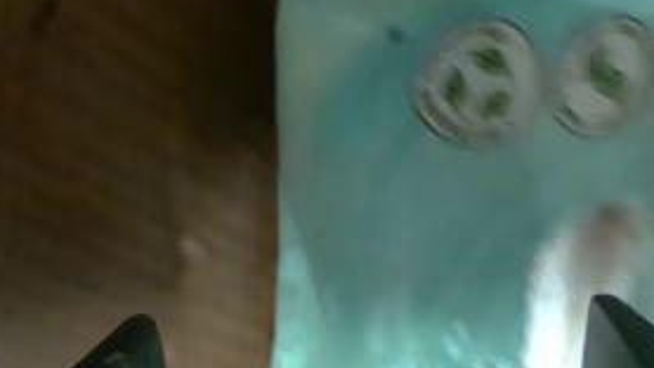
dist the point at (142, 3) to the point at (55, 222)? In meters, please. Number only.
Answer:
0.030
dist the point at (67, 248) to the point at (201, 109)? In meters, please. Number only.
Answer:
0.024
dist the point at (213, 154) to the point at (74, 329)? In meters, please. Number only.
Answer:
0.030
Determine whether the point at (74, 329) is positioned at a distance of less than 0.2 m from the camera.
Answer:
yes
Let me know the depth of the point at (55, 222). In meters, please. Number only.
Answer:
0.097
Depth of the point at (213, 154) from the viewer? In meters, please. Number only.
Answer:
0.103
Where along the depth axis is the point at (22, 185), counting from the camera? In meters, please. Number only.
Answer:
0.093
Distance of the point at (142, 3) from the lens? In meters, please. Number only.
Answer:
0.089
